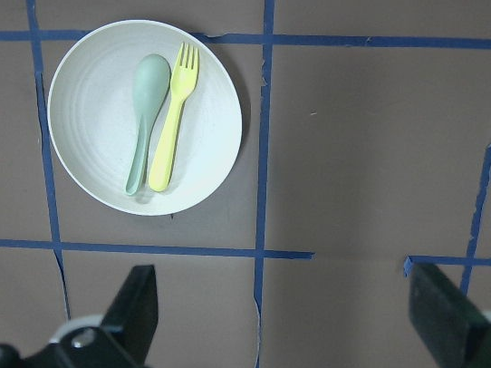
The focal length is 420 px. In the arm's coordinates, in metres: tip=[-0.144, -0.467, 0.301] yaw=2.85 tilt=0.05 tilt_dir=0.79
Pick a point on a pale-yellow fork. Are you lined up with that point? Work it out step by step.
Pale-yellow fork: pixel (171, 123)
Where the gripper would land: (275, 136)
Error right in the image ≈ -0.109 m
Error up in the image ≈ 0.016 m
Image right, in the arm's axes = (cos(yaw), sin(yaw)) = (cos(2.85), sin(2.85)) = (-0.958, 0.287)
Image up, in the arm's axes = (-sin(yaw), cos(yaw)) = (-0.287, -0.958)
Move = error right * image right + error up * image up = -0.109 * (-0.958, 0.287) + 0.016 * (-0.287, -0.958) = (0.100, -0.047) m
Target = tip + move = (-0.144, -0.467) + (0.100, -0.047) = (-0.044, -0.514) m
Distance to move = sqrt(0.100^2 + (-0.047)^2) = 0.110 m
Lined up (within 0.02 m)? 0.110 >= 0.02, so no
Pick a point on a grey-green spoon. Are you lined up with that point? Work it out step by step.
Grey-green spoon: pixel (143, 110)
Where the gripper would land: (275, 136)
Error right in the image ≈ -0.137 m
Error up in the image ≈ 0.032 m
Image right, in the arm's axes = (cos(yaw), sin(yaw)) = (cos(2.85), sin(2.85)) = (-0.958, 0.287)
Image up, in the arm's axes = (-sin(yaw), cos(yaw)) = (-0.287, -0.958)
Move = error right * image right + error up * image up = -0.137 * (-0.958, 0.287) + 0.032 * (-0.287, -0.958) = (0.122, -0.070) m
Target = tip + move = (-0.144, -0.467) + (0.122, -0.070) = (-0.022, -0.537) m
Distance to move = sqrt(0.122^2 + (-0.070)^2) = 0.141 m
Lined up (within 0.02 m)? 0.141 >= 0.02, so no
